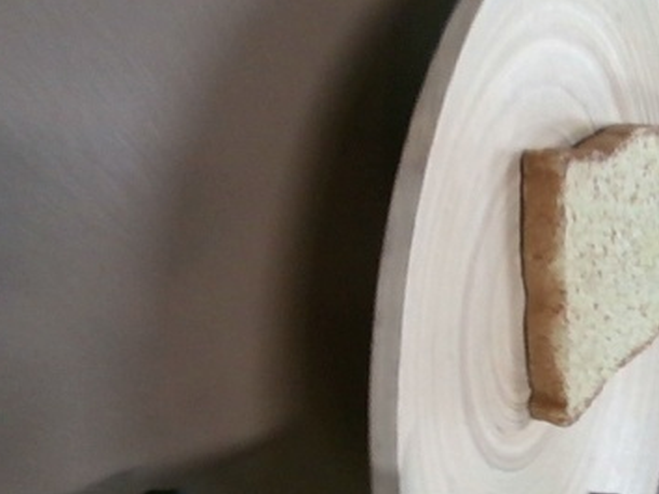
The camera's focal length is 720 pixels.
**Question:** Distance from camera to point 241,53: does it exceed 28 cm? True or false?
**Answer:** False

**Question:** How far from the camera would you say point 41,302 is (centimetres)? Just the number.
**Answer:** 15

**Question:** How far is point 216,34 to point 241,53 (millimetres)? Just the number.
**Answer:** 8

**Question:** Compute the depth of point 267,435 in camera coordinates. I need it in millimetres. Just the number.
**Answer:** 198

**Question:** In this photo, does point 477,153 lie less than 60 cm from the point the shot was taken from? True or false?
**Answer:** True

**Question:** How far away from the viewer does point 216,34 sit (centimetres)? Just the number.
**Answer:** 18

